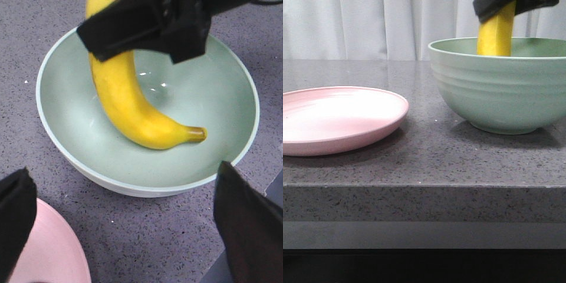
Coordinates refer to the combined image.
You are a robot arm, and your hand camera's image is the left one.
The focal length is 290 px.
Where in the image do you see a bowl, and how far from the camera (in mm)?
(209, 101), 312 mm

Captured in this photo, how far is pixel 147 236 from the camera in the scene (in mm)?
287

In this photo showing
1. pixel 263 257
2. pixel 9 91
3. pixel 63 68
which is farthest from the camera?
pixel 9 91

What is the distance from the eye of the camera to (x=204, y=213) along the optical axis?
12.03 inches

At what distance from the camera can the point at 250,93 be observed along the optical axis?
27.0 cm

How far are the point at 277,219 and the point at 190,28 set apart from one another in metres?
0.11

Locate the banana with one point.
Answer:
(127, 107)

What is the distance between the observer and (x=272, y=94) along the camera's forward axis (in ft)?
1.31

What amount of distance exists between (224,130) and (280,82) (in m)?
0.19

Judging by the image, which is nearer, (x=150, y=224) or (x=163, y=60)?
(x=150, y=224)

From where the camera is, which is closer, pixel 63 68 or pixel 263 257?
pixel 263 257

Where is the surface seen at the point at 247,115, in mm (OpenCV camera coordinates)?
(96, -24, 265)

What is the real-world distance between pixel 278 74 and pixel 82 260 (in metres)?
0.36

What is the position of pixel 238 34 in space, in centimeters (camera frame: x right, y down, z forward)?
(15.2, -16.8, 45.3)

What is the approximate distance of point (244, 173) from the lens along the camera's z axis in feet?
1.09

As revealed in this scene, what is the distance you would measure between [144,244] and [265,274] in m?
0.21

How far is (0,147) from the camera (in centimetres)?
31.2

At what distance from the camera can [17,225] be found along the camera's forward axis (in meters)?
0.09

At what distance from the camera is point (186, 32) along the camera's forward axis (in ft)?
0.52
